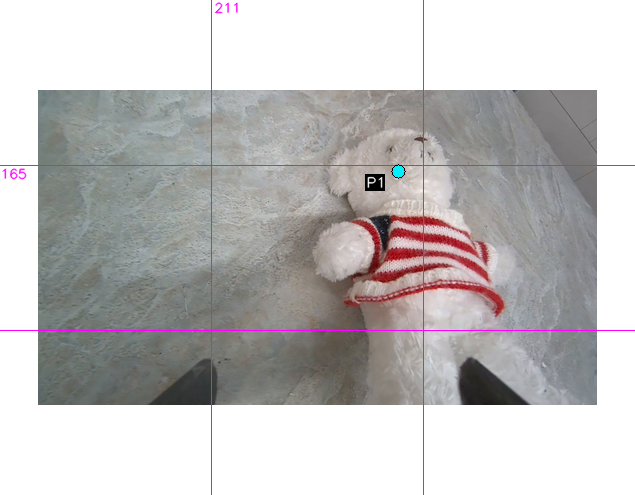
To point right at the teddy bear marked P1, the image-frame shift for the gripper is up.
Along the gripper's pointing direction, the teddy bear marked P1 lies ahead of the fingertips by 7 inches.
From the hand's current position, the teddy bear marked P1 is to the right.
